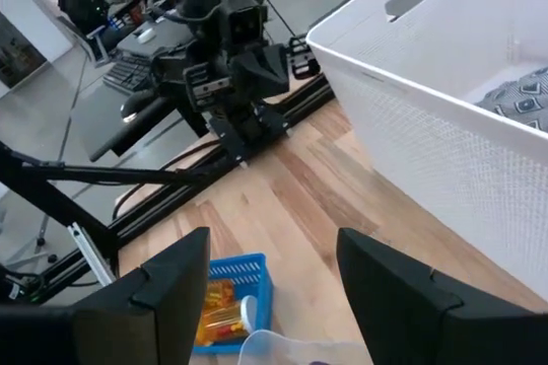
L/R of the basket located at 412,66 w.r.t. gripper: Right
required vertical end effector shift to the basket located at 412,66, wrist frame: 2 inches up
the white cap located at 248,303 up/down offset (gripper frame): 8 inches down
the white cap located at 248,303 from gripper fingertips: 12 inches
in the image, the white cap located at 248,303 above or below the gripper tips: Below
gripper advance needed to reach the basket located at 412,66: 14 inches
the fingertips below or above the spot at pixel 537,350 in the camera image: Above
